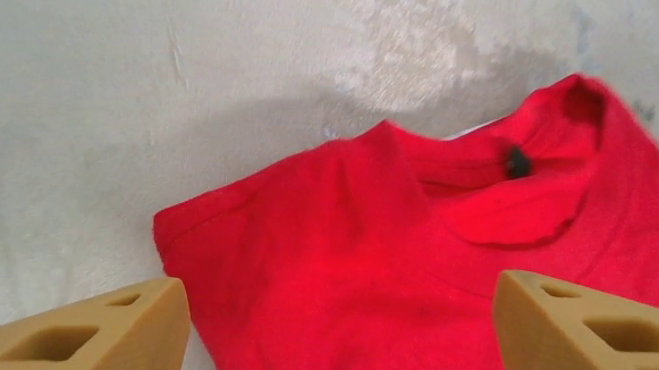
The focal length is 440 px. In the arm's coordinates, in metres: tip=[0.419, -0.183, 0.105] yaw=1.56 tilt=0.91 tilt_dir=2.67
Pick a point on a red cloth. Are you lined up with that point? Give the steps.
Red cloth: at (339, 270)
Spot straight below the gripper: (252, 289)
Offset right in the image ≈ 0.029 m
Offset up in the image ≈ 0.005 m
Image right, in the arm's axes = (cos(yaw), sin(yaw)) = (cos(1.56), sin(1.56)) = (0.011, 1.000)
Image up, in the arm's axes = (-sin(yaw), cos(yaw)) = (-1.000, 0.011)
Move = offset right × image right + offset up × image up = 0.029 × (0.011, 1.000) + 0.005 × (-1.000, 0.011) = (-0.005, 0.029) m
Goal = tip + move = (0.419, -0.183) + (-0.005, 0.029) = (0.414, -0.154) m
Distance to move = √((-0.005)² + 0.029²) = 0.029 m
Lined up (within 0.02 m)? 0.029 ≥ 0.02, so no
